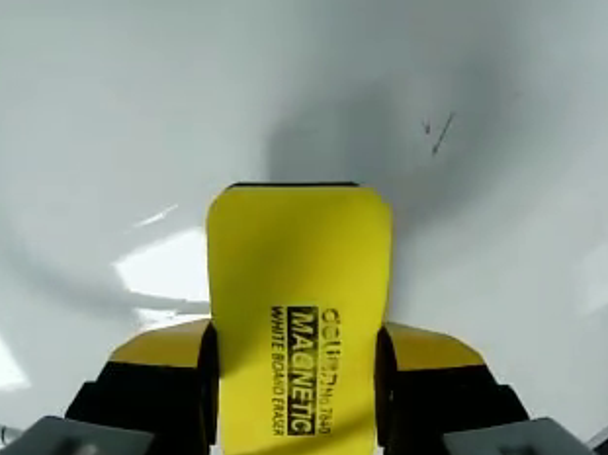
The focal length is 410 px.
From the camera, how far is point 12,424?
204 millimetres

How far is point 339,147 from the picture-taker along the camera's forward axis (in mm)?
162

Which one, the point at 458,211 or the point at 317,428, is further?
the point at 458,211

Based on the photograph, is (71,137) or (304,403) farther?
(71,137)

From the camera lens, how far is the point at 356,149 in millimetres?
162

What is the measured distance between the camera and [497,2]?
5.77 inches

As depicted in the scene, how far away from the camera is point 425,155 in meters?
0.164

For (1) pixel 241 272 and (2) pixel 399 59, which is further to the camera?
(2) pixel 399 59

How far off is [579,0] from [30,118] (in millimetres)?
271

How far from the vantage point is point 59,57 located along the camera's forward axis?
0.488 ft

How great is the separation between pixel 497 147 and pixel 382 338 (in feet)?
0.339

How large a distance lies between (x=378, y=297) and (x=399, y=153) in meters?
0.074

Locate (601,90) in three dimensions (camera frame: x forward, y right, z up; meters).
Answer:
(0.158, 0.149, 0.060)

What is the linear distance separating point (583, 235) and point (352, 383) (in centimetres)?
14.6

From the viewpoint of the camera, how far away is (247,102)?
15.6 centimetres

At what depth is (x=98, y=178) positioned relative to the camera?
0.535 ft

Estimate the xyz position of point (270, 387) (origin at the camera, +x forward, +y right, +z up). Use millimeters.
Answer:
(116, -9, -48)
